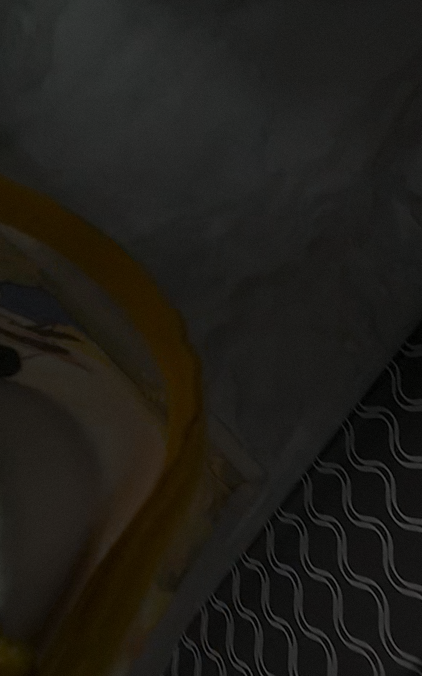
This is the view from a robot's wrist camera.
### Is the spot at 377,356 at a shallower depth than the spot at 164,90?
No

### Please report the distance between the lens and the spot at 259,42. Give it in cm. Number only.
33.1

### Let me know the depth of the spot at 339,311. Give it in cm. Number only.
43.2

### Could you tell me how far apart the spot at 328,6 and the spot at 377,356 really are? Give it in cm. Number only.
27.4

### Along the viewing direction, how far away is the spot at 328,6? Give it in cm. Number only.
32.9

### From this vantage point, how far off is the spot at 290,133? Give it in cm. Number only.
35.9

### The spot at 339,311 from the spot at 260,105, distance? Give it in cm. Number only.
17.4

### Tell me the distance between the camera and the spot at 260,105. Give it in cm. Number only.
34.7

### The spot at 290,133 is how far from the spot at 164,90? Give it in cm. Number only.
8.4

